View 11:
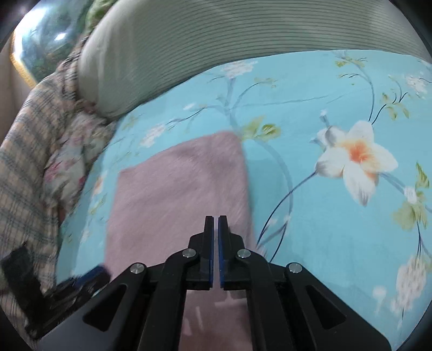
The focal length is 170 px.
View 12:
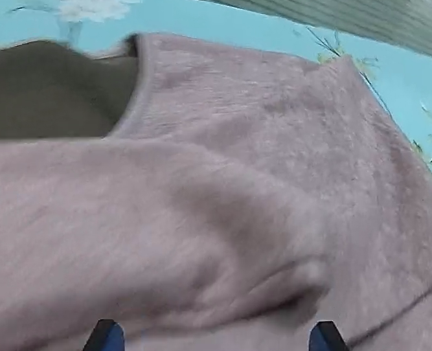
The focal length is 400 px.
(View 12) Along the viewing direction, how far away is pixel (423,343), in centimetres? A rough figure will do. 19 cm.
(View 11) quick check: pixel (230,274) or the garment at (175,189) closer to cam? Pixel (230,274).
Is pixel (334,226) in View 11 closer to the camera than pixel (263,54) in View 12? Yes.
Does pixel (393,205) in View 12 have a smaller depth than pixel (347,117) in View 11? No.
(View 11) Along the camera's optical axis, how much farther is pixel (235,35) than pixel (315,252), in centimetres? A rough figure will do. 14 cm.
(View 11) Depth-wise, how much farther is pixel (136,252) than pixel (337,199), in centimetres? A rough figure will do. 3 cm.
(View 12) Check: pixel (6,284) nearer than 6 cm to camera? No.
